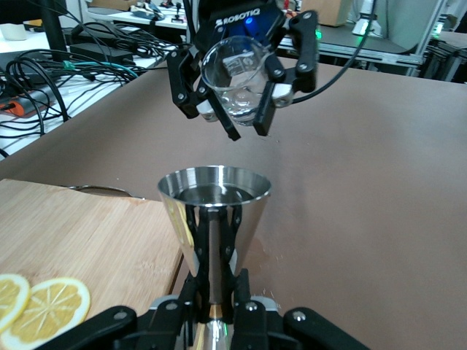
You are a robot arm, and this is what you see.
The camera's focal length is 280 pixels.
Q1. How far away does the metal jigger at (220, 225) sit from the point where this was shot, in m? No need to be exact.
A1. ~0.10 metres

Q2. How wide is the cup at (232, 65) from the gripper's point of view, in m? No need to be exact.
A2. ~0.05 metres

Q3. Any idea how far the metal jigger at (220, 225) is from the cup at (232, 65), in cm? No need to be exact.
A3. ~17 centimetres

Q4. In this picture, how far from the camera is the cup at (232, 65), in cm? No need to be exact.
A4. ~23 centimetres

